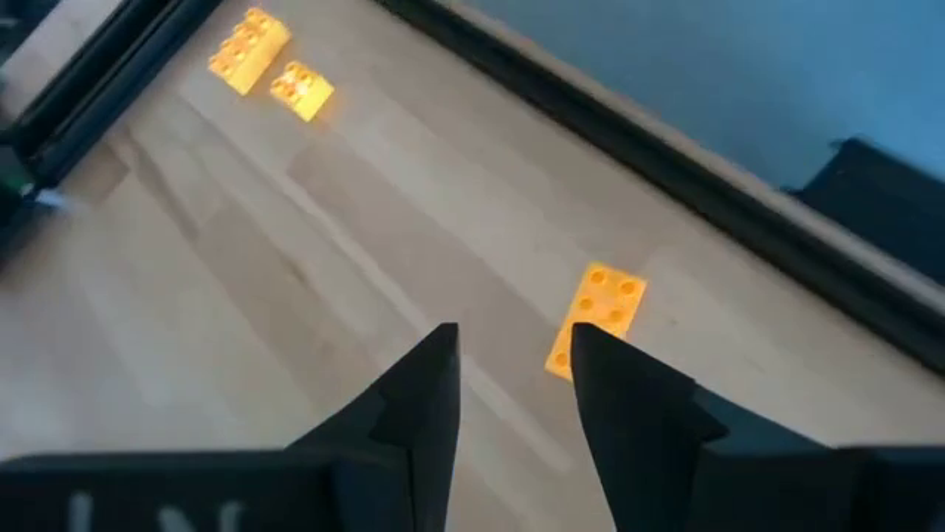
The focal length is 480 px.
Prompt: Does reaching the orange block at (609,296) mean moving the hand left or right?
Response: right

Prompt: Along the gripper's forward direction, how far do the fingertips have left to the orange block at (609,296) in cm? Round it. Digits only.
Response: 14

